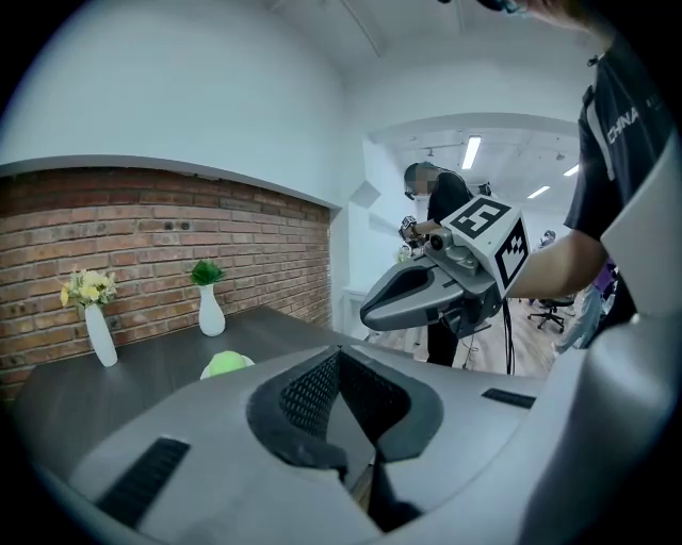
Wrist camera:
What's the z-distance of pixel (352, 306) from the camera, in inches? 53.5in.
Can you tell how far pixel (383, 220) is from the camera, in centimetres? 226.3cm.
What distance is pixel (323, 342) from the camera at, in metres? 0.548m.
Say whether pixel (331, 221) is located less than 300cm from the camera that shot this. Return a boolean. True
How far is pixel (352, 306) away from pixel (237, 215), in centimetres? 107.6cm.
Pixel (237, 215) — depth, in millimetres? 747mm.
